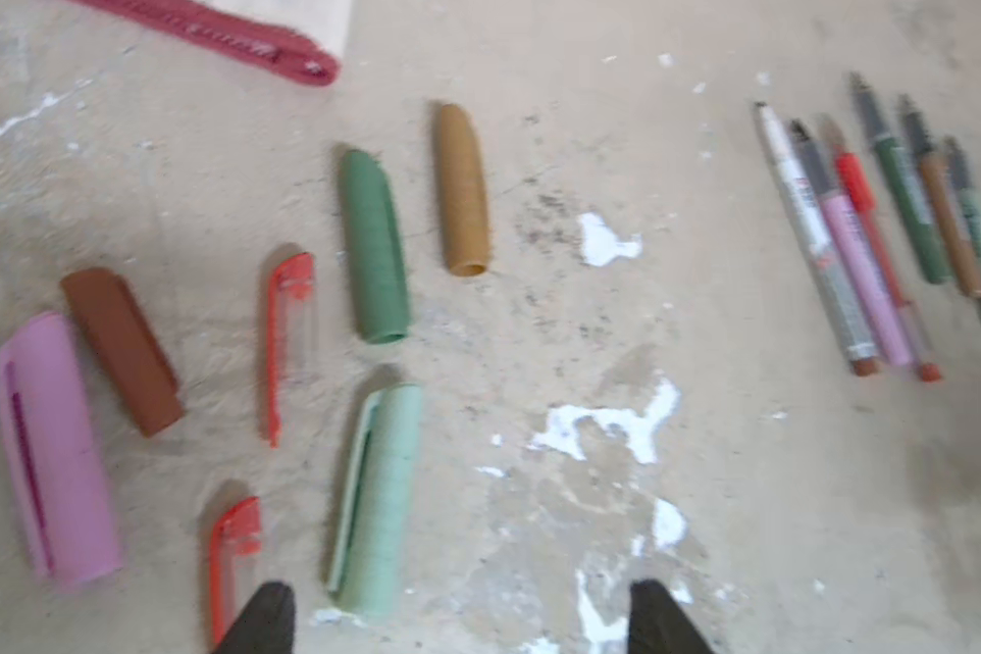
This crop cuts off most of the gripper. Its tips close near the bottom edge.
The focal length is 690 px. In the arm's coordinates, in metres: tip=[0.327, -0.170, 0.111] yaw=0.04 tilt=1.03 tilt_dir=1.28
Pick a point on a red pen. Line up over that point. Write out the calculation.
Red pen: at (829, 130)
Where the gripper would land: (281, 621)
Error right in the picture ≈ 0.273 m
Error up in the picture ≈ 0.220 m
Picture right, in the arm's axes = (cos(yaw), sin(yaw)) = (cos(0.04), sin(0.04)) = (0.999, 0.040)
Picture up, in the arm's axes = (-sin(yaw), cos(yaw)) = (-0.040, 0.999)
Move = error right * picture right + error up * picture up = 0.273 * (0.999, 0.040) + 0.220 * (-0.040, 0.999) = (0.264, 0.231) m
Target = tip + move = (0.327, -0.170) + (0.264, 0.231) = (0.591, 0.061) m
Length of the move = sqrt(0.264^2 + 0.231^2) = 0.351 m
Lined up to begin with (within 0.02 m)? 0.351 >= 0.02, so no
